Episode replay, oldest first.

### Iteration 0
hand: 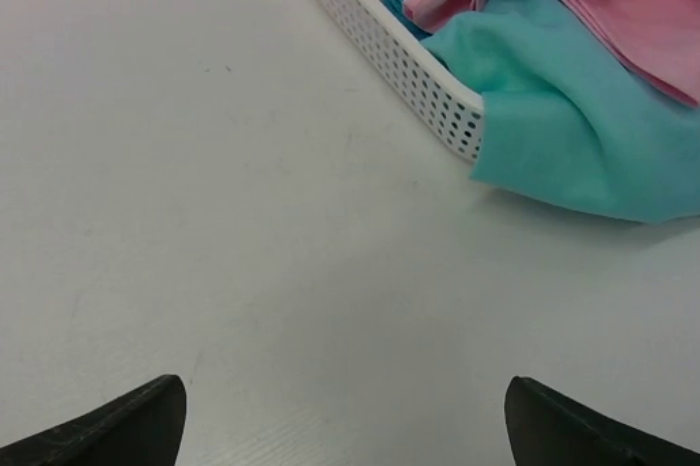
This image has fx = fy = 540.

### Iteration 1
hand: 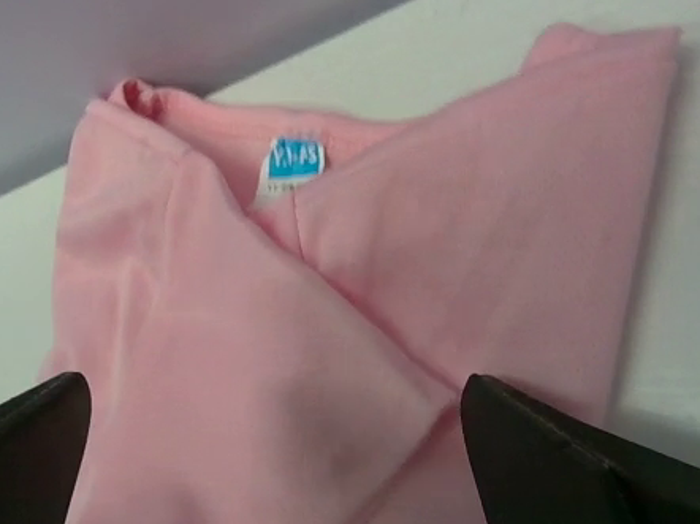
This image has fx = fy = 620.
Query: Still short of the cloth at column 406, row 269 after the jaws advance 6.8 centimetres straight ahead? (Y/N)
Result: N
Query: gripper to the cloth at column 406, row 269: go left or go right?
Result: right
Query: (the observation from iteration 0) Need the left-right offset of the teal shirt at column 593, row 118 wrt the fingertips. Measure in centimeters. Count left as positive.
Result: -14.7
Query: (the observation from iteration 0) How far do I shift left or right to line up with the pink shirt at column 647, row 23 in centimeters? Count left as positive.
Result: -18.9
